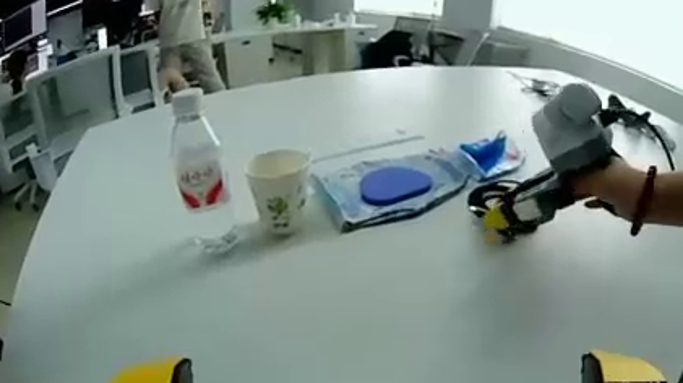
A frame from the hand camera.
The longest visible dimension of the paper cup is 9.4cm.
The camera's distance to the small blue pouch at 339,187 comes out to 45.3cm.
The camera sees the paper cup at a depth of 34.6cm.
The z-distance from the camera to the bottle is 28.6cm.
